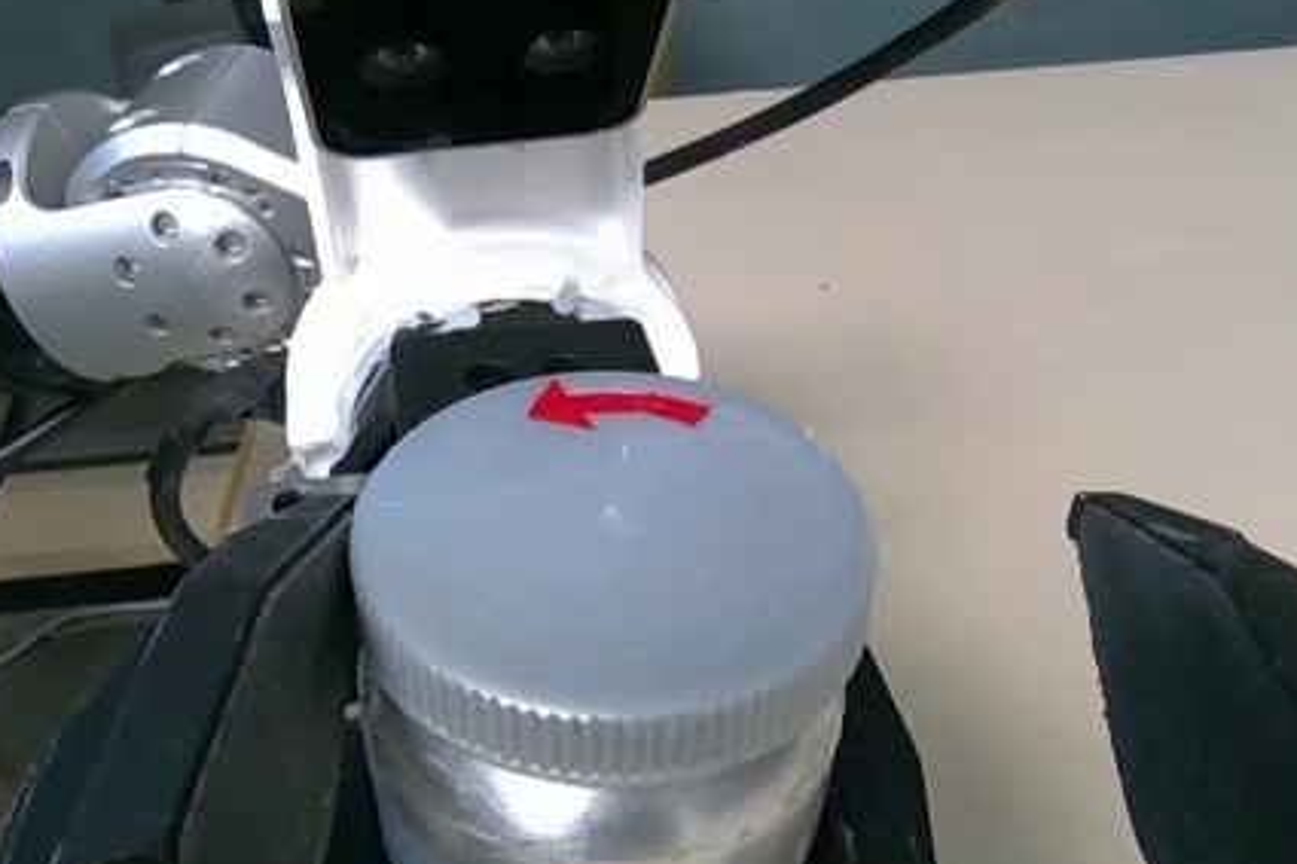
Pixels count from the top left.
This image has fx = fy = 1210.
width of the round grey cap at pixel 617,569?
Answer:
Approximately 4.8 cm
